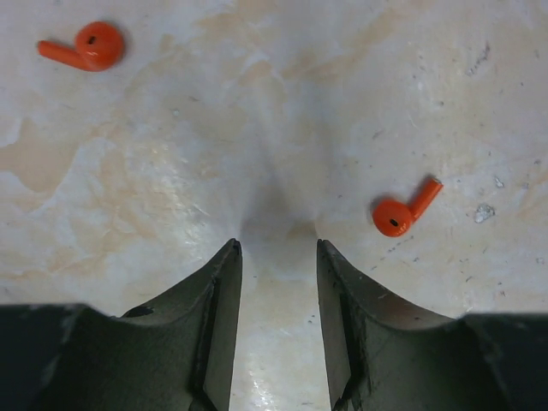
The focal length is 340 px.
<question>Less than 20 centimeters between the lens and the surface at column 410, row 173?</question>
<answer>Yes.</answer>
<question>How far does the camera sit from the surface at column 239, row 241, in cm? Number only.</question>
<answer>15.7</answer>
<question>Which has the larger depth value, the surface at column 222, row 241 or the surface at column 365, row 68?</question>
<answer>surface at column 222, row 241</answer>
<question>distance camera the surface at column 252, row 18
Measure in cm. Number only.</question>
<answer>12.4</answer>
<question>What's the camera depth reading for the surface at column 288, row 175, in cm? Number only.</question>
<answer>14.5</answer>
<question>So how far away from us is the surface at column 183, row 366 in this picture, in cm? Number only.</question>
<answer>6.1</answer>
<question>Give me the direct distance from the surface at column 252, row 18 to the surface at column 365, row 68. Measure in cm. Number only.</question>
<answer>4.7</answer>
<question>I'm wondering how far the surface at column 288, row 175 is from the surface at column 183, row 366. Measure in cm. Number only.</question>
<answer>9.7</answer>
